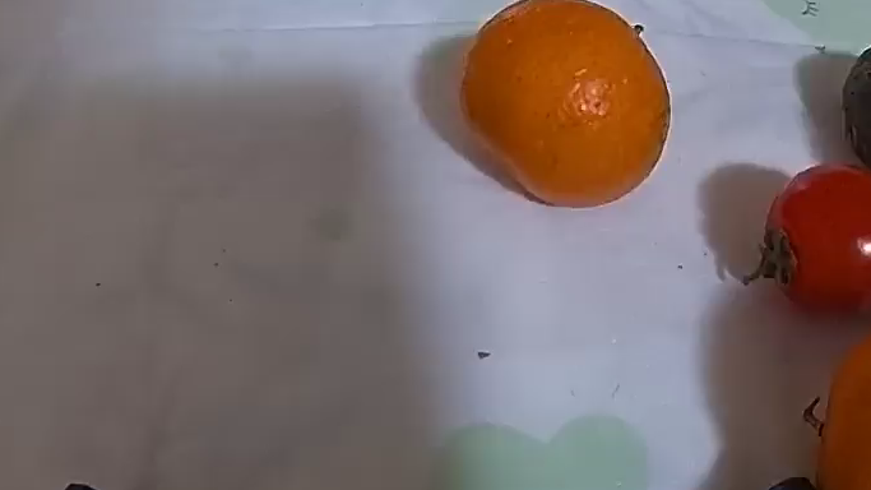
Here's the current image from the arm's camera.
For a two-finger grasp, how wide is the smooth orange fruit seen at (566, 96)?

0.039 meters

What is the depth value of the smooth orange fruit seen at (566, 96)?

0.126 meters

